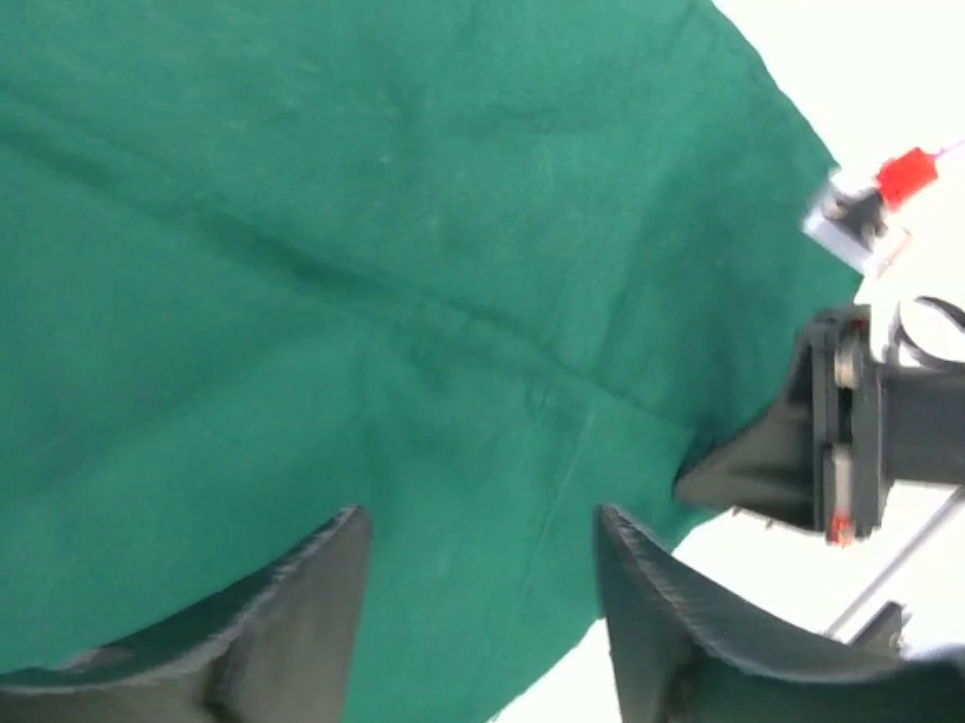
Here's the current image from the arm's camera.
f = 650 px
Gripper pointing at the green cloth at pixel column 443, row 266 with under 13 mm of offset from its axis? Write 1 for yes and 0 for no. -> 0
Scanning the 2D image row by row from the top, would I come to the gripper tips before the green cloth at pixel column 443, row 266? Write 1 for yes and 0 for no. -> 0
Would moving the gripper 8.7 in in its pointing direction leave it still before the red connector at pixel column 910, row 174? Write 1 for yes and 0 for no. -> 0
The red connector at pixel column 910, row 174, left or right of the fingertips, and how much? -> 15.2 cm to the right
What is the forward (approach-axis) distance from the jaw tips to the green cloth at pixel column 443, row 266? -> 11.6 cm
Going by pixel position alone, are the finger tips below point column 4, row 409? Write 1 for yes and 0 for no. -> 1
